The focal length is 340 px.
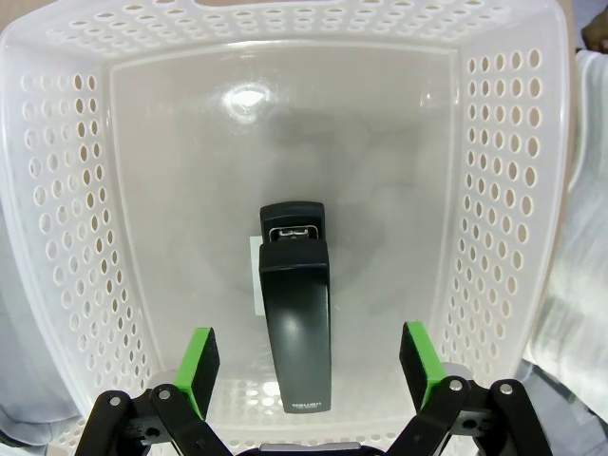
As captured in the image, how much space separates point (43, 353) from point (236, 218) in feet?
0.581

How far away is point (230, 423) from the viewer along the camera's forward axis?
22.4 centimetres

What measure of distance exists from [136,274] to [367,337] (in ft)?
0.473

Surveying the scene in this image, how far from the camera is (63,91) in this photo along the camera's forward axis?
11.7 centimetres

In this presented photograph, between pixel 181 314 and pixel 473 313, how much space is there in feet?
0.544

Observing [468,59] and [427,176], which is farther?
[427,176]

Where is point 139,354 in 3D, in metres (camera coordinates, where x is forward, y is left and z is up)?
(0.189, 0.106, -0.075)

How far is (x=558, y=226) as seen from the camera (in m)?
0.108

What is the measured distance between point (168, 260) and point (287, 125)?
0.098 m

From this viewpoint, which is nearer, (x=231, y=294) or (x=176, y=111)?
(x=176, y=111)

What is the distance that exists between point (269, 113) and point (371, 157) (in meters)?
0.056

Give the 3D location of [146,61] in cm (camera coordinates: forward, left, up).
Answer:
(14.7, 8.2, 8.9)

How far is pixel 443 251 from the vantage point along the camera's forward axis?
18.7cm

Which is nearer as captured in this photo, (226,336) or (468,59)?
(468,59)

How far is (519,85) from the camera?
11.0 centimetres

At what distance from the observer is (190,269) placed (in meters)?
0.185

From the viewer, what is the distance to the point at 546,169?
0.344 ft

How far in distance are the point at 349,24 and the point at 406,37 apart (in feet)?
0.107

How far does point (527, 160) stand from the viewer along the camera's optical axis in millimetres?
114

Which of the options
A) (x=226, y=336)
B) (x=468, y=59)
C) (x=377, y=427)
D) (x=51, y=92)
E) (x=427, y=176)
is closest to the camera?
(x=51, y=92)

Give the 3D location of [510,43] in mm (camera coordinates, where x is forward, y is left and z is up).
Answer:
(107, -82, 78)

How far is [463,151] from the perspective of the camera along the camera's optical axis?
0.537 feet

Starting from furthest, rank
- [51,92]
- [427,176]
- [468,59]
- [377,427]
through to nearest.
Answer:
[377,427] → [427,176] → [468,59] → [51,92]
